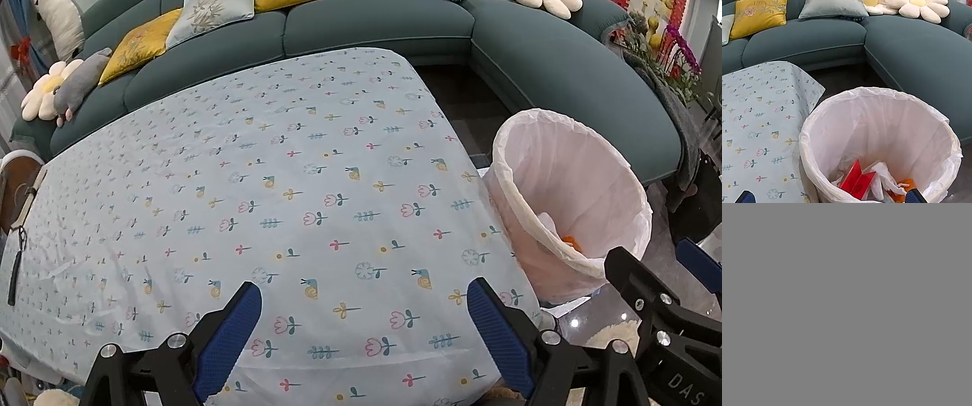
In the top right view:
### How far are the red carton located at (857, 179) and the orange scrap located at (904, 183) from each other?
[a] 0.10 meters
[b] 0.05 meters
[a]

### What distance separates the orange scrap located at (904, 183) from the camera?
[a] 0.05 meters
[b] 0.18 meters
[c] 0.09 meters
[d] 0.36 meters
[d]

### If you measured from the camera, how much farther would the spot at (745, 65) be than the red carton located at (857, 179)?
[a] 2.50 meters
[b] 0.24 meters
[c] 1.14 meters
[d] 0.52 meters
[d]

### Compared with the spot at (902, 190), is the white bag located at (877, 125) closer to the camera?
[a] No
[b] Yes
[a]

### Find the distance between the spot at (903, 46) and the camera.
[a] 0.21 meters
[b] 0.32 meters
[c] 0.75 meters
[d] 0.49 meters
[c]

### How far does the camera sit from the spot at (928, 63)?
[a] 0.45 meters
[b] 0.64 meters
[b]

